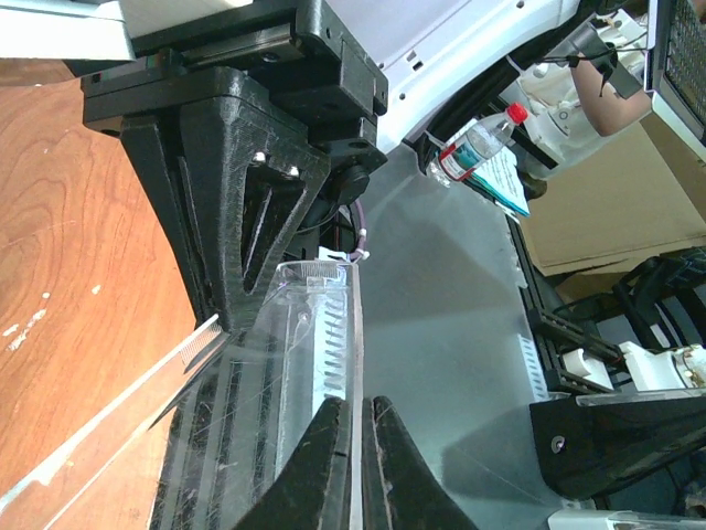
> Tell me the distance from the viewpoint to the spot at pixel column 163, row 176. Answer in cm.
14.5 cm
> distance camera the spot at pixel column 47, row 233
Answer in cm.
32.4 cm
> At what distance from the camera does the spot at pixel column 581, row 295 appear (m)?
2.823 m
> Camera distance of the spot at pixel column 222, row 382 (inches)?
13.7 in
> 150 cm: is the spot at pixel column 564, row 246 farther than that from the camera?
yep
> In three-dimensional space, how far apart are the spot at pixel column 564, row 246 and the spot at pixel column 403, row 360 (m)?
2.765 m
